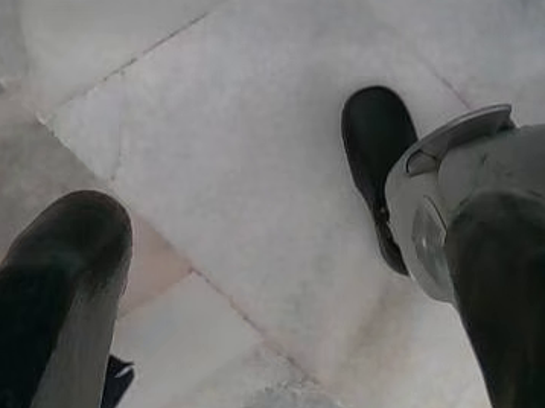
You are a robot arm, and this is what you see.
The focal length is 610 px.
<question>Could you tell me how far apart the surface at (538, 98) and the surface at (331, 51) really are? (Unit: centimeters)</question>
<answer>It comes to 20.3 cm.</answer>
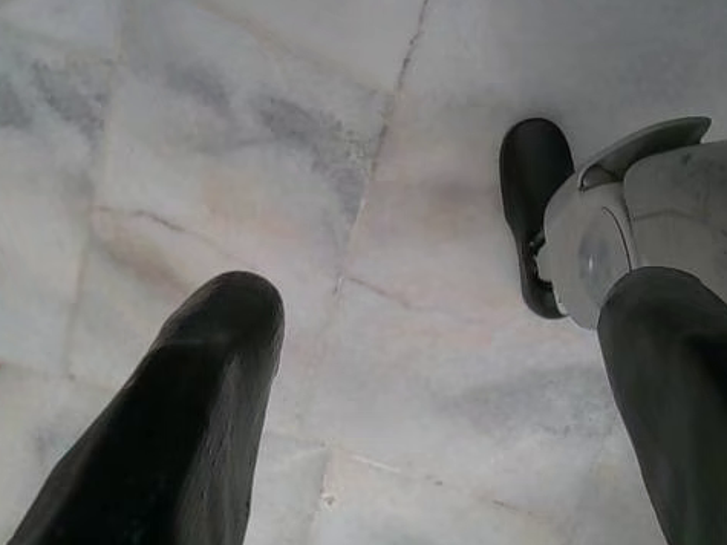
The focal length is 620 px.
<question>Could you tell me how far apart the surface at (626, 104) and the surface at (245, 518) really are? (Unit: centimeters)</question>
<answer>It comes to 56.4 cm.</answer>
